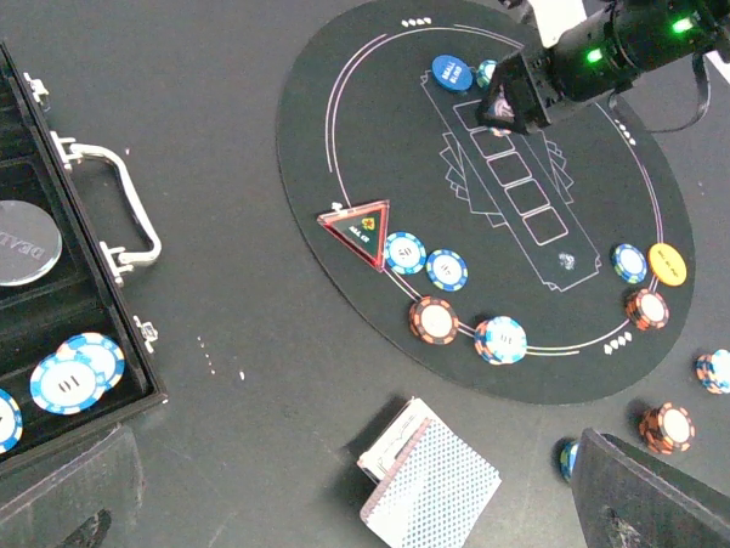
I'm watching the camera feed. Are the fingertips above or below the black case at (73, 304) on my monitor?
below
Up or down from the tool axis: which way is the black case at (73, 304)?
down
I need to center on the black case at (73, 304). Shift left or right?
left
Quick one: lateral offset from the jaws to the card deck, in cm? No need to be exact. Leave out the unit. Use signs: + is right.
5
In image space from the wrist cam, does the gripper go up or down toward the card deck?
down
